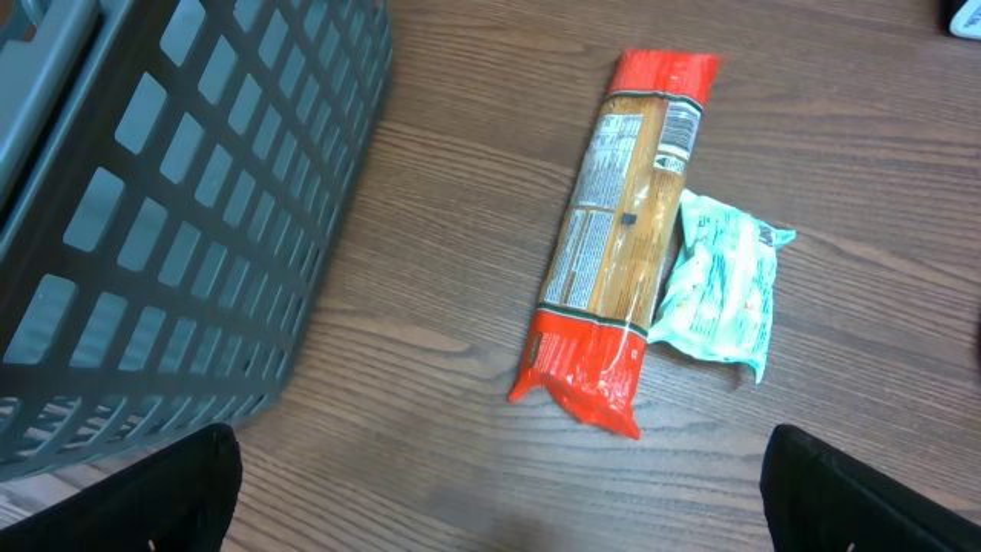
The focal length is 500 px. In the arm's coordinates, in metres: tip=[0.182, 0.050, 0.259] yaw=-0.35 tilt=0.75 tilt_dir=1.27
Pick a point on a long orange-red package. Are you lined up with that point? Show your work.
Long orange-red package: at (587, 336)
Spot straight below the gripper: (506, 436)
Gap right in the picture ≈ 0.054 m
Gap up in the picture ≈ 0.064 m
Picture right, in the arm's axes = (cos(yaw), sin(yaw)) = (cos(-0.35), sin(-0.35)) = (0.939, -0.343)
Picture up, in the arm's axes = (-sin(yaw), cos(yaw)) = (0.343, 0.939)
Move = gap right · picture right + gap up · picture up = 0.054 · (0.939, -0.343) + 0.064 · (0.343, 0.939) = (0.073, 0.042) m
Goal = tip + move = (0.182, 0.050) + (0.073, 0.042) = (0.255, 0.092) m
Distance to move = √(0.073² + 0.042²) = 0.084 m
Lined up (within 0.02 m)? 0.084 ≥ 0.02, so no
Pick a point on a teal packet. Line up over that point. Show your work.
Teal packet: at (713, 321)
Spot straight below the gripper: (506, 436)
Gap right in the picture ≈ 0.139 m
Gap up in the picture ≈ 0.076 m
Picture right, in the arm's axes = (cos(yaw), sin(yaw)) = (cos(-0.35), sin(-0.35)) = (0.939, -0.343)
Picture up, in the arm's axes = (-sin(yaw), cos(yaw)) = (0.343, 0.939)
Move = gap right · picture right + gap up · picture up = 0.139 · (0.939, -0.343) + 0.076 · (0.343, 0.939) = (0.157, 0.024) m
Goal = tip + move = (0.182, 0.050) + (0.157, 0.024) = (0.339, 0.074) m
Distance to move = √(0.157² + 0.024²) = 0.159 m
Lined up already (within 0.02 m)? 0.159 ≥ 0.02, so no
